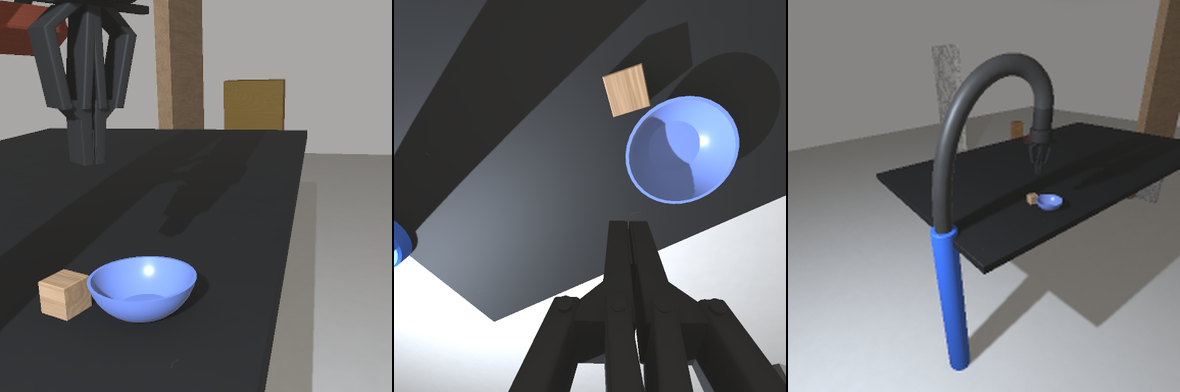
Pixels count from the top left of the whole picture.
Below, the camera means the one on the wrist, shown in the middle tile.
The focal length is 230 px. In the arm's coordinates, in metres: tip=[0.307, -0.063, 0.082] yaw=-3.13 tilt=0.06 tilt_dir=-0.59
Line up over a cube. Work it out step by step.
Cube: at (627, 90)
Where the gripper would land: (623, 152)
Error right in the image ≈ 0.000 m
Error up in the image ≈ 0.060 m
Image right, in the arm's axes = (cos(yaw), sin(yaw)) = (cos(-3.13), sin(-3.13)) = (-1.000, -0.012)
Image up, in the arm's axes = (-sin(yaw), cos(yaw)) = (0.012, -1.000)
Move = error right × image right + error up × image up = 0.000 × (-1.000, -0.012) + 0.060 × (0.012, -1.000) = (0.001, -0.060) m
New position = tip + move = (0.307, -0.063) + (0.001, -0.060) = (0.308, -0.123) m
Length of the move = √(0.001² + (-0.060)²) = 0.060 m
Lined up before moving (within 0.02 m)? 0.060 ≥ 0.02, so no
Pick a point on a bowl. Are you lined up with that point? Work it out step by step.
Bowl: at (682, 150)
Where the gripper would land: (623, 152)
Error right in the image ≈ 0.060 m
Error up in the image ≈ 0.004 m
Image right, in the arm's axes = (cos(yaw), sin(yaw)) = (cos(-3.13), sin(-3.13)) = (-1.000, -0.012)
Image up, in the arm's axes = (-sin(yaw), cos(yaw)) = (0.012, -1.000)
Move = error right × image right + error up × image up = 0.060 × (-1.000, -0.012) + 0.004 × (0.012, -1.000) = (-0.060, -0.005) m
New position = tip + move = (0.307, -0.063) + (-0.060, -0.005) = (0.247, -0.068) m
Length of the move = √((-0.060)² + (-0.005)²) = 0.060 m
Lined up (within 0.02 m)? 0.060 ≥ 0.02, so no
